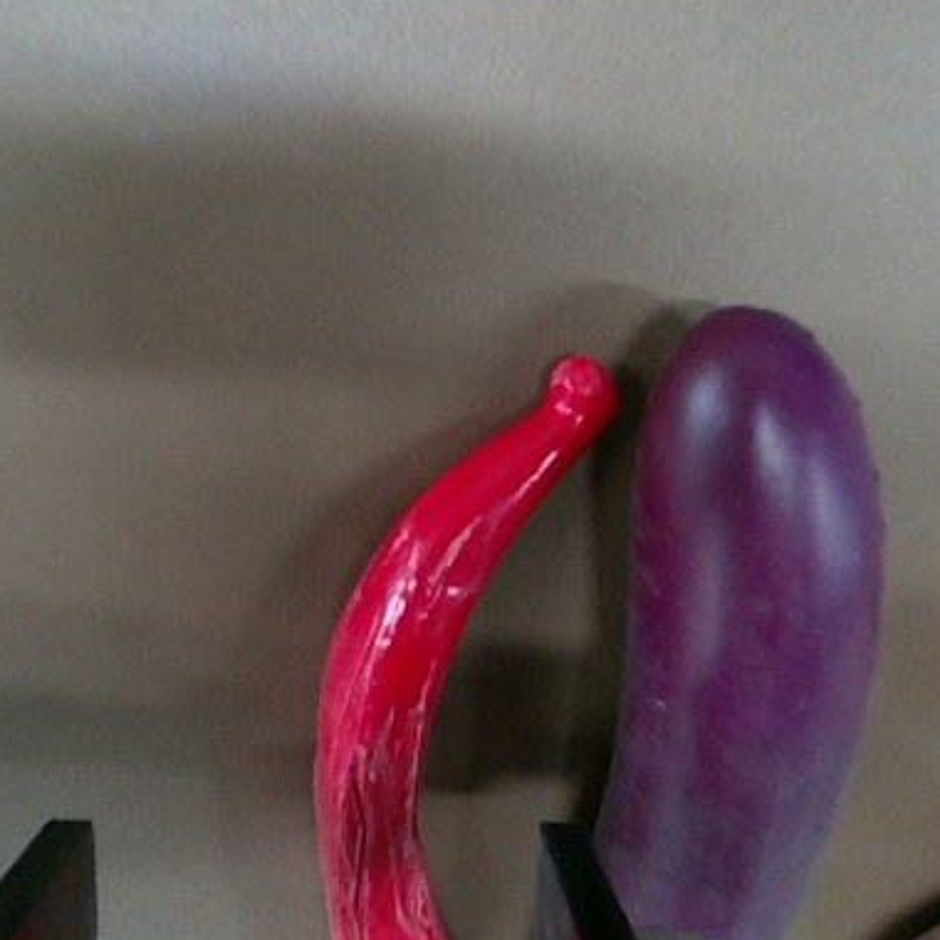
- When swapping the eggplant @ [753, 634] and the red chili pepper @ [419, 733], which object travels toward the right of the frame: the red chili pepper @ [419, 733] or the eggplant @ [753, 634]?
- the red chili pepper
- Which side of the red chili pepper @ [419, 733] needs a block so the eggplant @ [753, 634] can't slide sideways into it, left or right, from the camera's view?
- right
